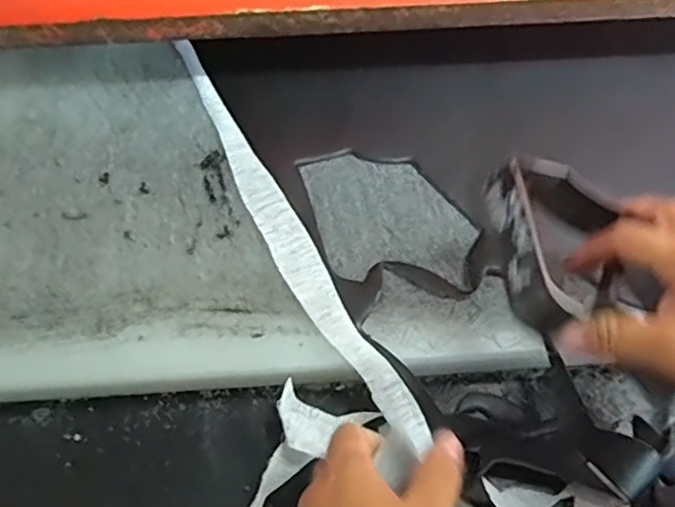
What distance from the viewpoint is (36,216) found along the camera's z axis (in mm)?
441

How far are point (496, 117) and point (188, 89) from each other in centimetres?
24.9

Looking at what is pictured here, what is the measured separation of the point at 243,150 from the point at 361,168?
0.296ft

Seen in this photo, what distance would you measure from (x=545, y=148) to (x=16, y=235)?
405mm

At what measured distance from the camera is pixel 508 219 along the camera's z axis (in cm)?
37.1

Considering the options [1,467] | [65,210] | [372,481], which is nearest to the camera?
[372,481]

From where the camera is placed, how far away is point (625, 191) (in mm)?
499

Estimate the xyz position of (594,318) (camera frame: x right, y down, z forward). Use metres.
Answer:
(0.136, 0.035, 0.345)

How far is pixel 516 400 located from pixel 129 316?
0.266 meters

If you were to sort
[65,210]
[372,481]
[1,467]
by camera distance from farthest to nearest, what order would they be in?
[65,210], [1,467], [372,481]

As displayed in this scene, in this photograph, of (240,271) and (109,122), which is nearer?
(240,271)

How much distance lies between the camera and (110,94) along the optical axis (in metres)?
0.499

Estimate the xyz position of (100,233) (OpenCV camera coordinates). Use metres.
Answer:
(-0.168, -0.015, 0.439)

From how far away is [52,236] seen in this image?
434 millimetres

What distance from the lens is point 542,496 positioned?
39.8 cm

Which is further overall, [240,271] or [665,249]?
[240,271]

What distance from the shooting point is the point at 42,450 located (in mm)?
398

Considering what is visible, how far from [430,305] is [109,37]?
30.3cm

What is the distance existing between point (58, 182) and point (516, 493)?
37.6cm

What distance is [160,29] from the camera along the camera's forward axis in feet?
1.515

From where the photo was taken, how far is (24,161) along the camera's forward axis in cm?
46.1

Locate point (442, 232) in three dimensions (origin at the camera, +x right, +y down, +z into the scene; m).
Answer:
(0.074, -0.015, 0.455)

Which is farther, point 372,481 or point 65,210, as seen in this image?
point 65,210
